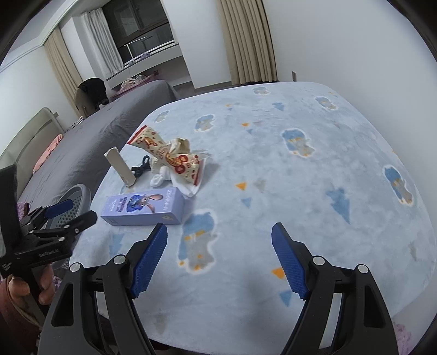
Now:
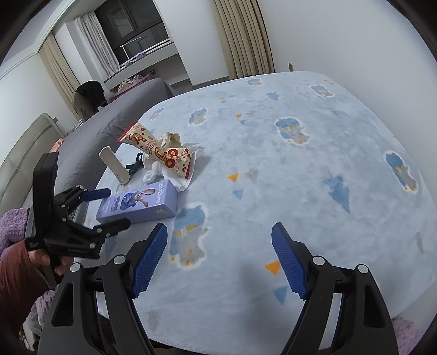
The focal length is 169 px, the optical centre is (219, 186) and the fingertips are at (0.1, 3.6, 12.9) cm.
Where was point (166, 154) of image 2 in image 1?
[176, 160]
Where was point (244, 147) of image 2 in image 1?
[251, 156]
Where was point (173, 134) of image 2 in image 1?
[182, 140]
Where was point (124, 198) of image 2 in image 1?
[130, 200]
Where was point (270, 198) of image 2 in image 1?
[276, 207]
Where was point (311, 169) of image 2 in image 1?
[315, 181]
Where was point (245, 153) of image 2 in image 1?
[252, 162]
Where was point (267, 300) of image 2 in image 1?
[273, 303]
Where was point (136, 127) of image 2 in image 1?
[147, 130]
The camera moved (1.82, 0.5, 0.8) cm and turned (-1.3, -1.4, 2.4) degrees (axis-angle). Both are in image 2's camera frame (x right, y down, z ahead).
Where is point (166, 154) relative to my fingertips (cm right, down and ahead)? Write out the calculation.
Match in image 1: (176, 160)
Lens distortion: too large to triangulate
Depth ≈ 23.6 cm
Right of the camera ≈ -7.9 cm
Down from the camera ≈ -4.7 cm
From the fingertips = (right, down, depth) − fingertips = (-7.9, -4.7, 23.6) − (0.1, 3.6, 12.9) = (-8.0, -8.3, 10.7) cm
Between the fingers? no
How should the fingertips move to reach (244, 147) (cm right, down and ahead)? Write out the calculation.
Match in image 1: (251, 156)
Lens distortion: small
Without the rotation = (251, 156) rotated by (1.3, 1.4, -2.4) degrees = (254, 150)
Disparity in x = 254 − 244 = 10 px
Pixels from centre = 254 − 219 = 35 px
Depth = (focal length × move right − pixels from centre × move ahead) ÷ disparity = (169 × 1.82 − 35 × 0.8) ÷ 10 = (307.58 − 28) ÷ 10 = 279.58 ÷ 10 = 28.0 cm
Right of the camera ≈ 4.2 cm
Down from the camera ≈ -6.7 cm
From the fingertips = (right, down, depth) − fingertips = (4.2, -6.7, 28.0) − (0.1, 3.6, 12.9) = (4.1, -10.3, 15.1) cm
Between the fingers? no
